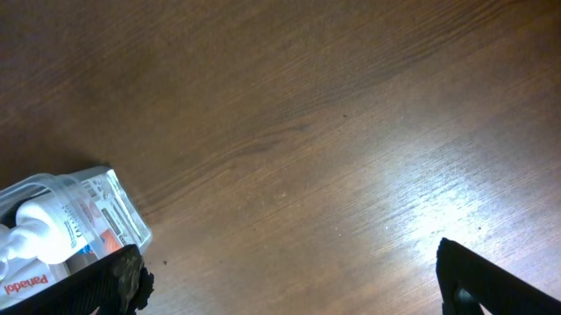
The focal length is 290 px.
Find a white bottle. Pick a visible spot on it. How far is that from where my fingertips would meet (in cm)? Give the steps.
Where the fingertips would meet: pixel (277, 261), depth ≈ 9.5 cm
White bottle: pixel (46, 237), depth ≈ 24.4 cm
Ahead = object depth - fingertip depth = 24.4 - 9.5 = 14.9 cm
Right of the fingertips ≈ -20.1 cm
Down from the fingertips ≈ 3.5 cm
Straight-line distance = sqrt(ahead^2 + right^2 + down^2) = sqrt(14.9^2 + (-20.1)^2 + 3.5^2) = 25.3 cm
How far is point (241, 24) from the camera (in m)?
0.31
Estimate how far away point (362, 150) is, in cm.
33.5
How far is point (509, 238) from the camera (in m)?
0.36
